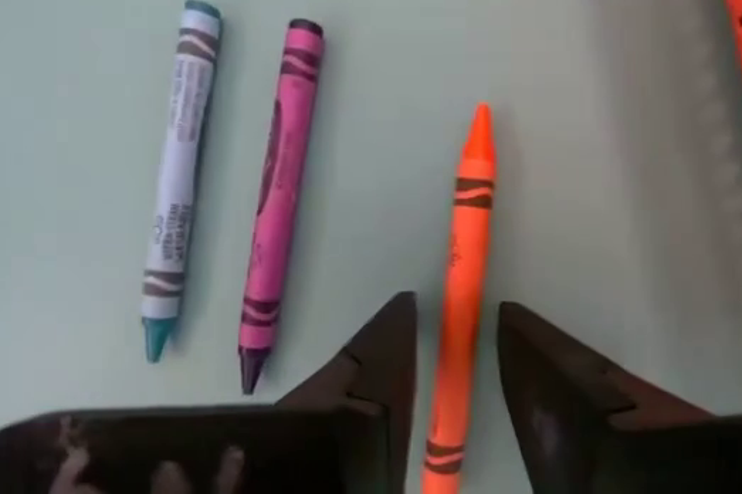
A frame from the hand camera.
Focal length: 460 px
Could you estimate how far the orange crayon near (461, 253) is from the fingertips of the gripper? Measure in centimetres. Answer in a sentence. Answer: Distance from the claw tips to the orange crayon near (461, 253) is estimated at 2.3 centimetres.
